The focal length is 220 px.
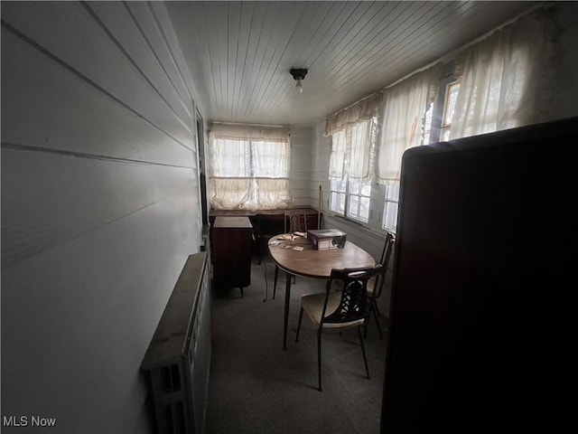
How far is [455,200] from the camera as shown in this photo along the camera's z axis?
1.70 feet

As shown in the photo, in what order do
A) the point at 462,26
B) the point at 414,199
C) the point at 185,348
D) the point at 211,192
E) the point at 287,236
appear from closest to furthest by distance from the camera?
1. the point at 414,199
2. the point at 185,348
3. the point at 462,26
4. the point at 287,236
5. the point at 211,192

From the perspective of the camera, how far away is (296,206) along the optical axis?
4.75 m

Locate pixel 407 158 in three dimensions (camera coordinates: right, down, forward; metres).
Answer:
(0.36, -0.18, 0.66)

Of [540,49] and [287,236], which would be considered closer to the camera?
[540,49]

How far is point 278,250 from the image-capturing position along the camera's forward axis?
2234 millimetres

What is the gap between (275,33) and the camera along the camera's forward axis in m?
1.44

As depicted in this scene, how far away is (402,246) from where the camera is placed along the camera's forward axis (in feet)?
2.21

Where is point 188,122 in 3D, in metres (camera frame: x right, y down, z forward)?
(-0.84, -0.78, 1.81)

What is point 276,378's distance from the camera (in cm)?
165

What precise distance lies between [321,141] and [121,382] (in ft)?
13.9

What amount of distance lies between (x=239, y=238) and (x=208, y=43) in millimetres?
1801

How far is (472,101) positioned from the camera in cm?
150

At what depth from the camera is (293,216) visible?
147 inches

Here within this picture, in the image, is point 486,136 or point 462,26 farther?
point 462,26

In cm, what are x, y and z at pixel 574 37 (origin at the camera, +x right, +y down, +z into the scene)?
(144, -90, 110)

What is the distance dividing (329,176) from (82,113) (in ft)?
12.1

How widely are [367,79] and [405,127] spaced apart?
2.11 feet

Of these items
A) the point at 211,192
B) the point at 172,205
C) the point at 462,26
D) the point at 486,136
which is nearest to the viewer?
the point at 486,136

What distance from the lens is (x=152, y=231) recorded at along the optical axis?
0.79 metres

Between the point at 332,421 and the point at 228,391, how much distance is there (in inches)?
28.5

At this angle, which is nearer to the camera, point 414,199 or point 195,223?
point 414,199

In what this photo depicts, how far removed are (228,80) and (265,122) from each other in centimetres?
197
